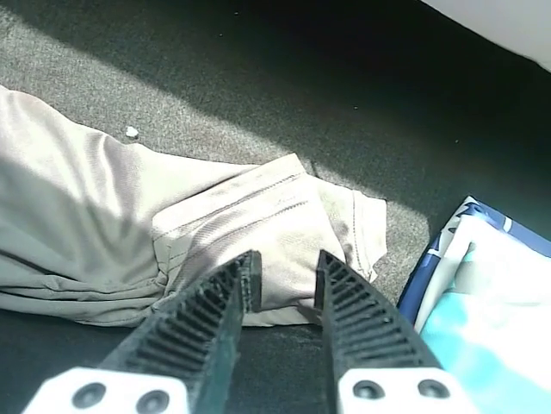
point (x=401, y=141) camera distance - 331 mm.
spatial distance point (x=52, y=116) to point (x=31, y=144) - 27 mm.
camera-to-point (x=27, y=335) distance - 284 mm.
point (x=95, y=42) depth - 318 mm.
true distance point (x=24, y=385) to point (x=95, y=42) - 265 mm.
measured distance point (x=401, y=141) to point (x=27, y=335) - 326 mm.
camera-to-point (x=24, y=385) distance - 279 mm.
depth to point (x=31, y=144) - 282 mm.
